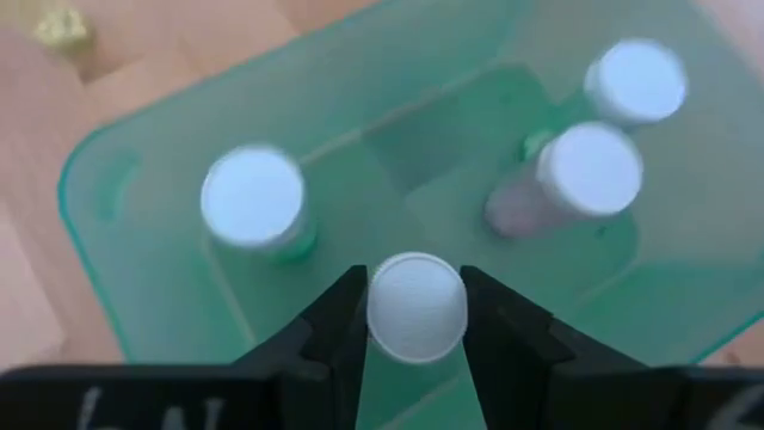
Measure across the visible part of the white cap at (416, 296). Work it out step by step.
Physical span ≈ 2.5 cm
Edges: (416, 252), (416, 363)
Apparent span = 363 − 252 = 111 px
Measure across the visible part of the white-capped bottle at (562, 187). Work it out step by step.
Physical span ≈ 2.4 cm
Edges: (551, 141), (571, 221)
Apparent span = √((571 − 551)² + (221 − 141)²) = 82 px
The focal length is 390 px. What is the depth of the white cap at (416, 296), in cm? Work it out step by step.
Depth = focal length × physical span / apparent span = 390 × 2.5 / 111 = 8.8 cm
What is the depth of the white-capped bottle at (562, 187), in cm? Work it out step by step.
Depth = focal length × physical span / apparent span = 390 × 2.4 / 82 = 11.4 cm
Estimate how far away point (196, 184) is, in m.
0.168
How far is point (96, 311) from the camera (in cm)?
15.6
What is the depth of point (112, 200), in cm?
16.5
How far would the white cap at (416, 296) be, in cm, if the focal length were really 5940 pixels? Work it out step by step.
Depth = focal length × physical span / apparent span = 5940 × 2.5 / 111 = 133.8 cm
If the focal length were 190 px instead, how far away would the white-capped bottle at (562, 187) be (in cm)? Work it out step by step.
Depth = focal length × physical span / apparent span = 190 × 2.4 / 82 = 5.6 cm
